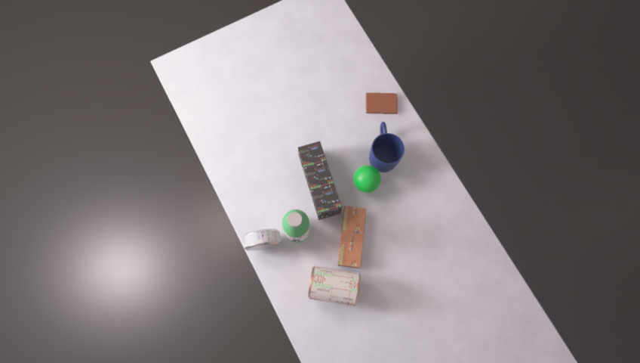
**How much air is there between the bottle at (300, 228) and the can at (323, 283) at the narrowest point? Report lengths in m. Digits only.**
0.067

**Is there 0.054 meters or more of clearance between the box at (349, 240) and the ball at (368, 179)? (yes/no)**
No.

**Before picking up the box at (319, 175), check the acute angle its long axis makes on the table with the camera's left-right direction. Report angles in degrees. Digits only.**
73

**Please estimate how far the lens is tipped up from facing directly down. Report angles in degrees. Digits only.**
15

